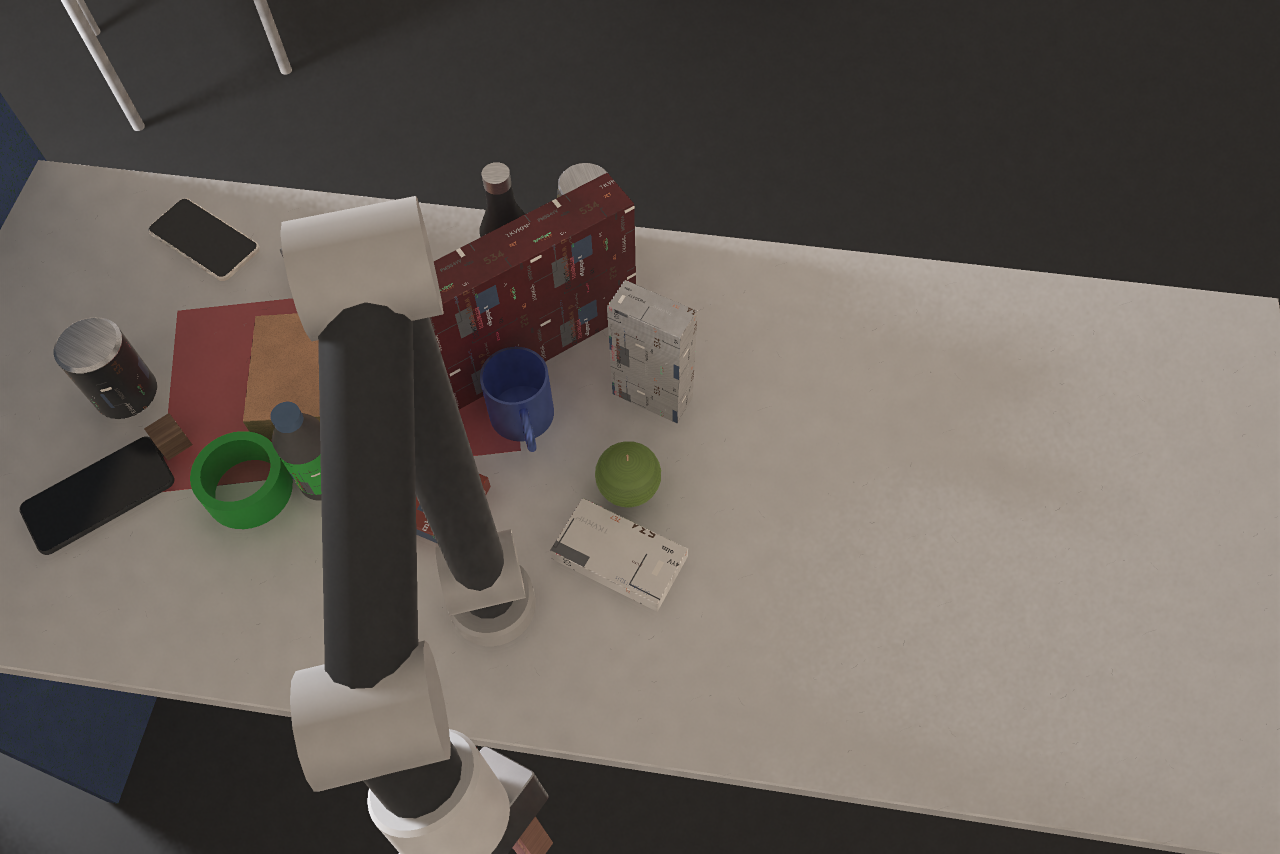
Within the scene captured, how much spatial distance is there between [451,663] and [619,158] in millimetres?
1741

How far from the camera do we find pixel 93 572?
1223 mm

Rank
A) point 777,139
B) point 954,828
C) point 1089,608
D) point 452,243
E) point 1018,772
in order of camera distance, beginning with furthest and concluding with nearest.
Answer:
1. point 777,139
2. point 954,828
3. point 452,243
4. point 1089,608
5. point 1018,772

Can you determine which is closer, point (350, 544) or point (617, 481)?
point (350, 544)

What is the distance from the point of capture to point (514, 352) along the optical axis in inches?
49.77

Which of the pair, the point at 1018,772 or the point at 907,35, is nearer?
the point at 1018,772

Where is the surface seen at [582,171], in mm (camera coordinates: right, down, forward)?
(-68, -303, 1330)

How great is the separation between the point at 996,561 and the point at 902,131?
1.723 metres

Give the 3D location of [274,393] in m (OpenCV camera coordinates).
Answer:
(-0.416, -0.038, 1.275)

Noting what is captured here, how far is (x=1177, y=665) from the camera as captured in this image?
1.158 meters

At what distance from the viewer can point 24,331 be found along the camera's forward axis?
138.1cm

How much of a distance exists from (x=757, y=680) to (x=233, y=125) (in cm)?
216.6

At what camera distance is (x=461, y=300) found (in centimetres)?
116.0

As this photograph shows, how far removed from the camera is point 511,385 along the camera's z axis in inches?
52.03

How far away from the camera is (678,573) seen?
121.4 centimetres

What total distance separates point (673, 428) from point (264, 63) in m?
2.038

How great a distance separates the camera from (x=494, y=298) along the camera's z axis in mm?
1191
